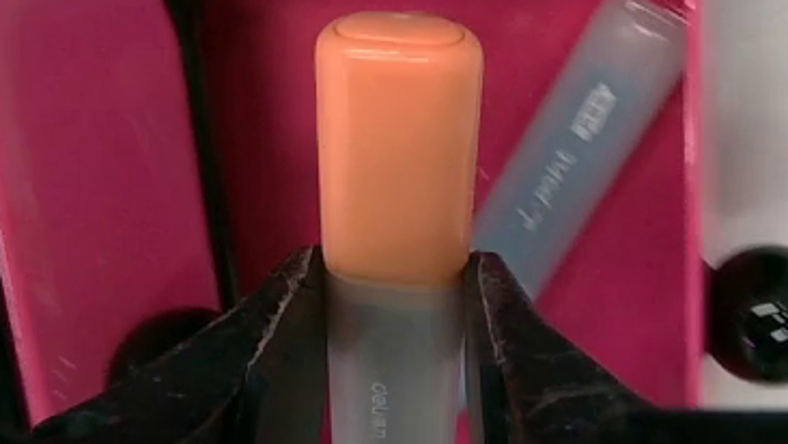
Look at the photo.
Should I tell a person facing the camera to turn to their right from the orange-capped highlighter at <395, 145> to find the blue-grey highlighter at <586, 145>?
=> no
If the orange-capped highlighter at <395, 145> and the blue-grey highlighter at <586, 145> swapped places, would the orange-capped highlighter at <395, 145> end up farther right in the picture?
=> yes
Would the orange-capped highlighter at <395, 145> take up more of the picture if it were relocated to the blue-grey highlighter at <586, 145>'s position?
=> no
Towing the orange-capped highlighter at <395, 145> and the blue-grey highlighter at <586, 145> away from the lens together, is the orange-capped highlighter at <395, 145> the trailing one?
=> yes
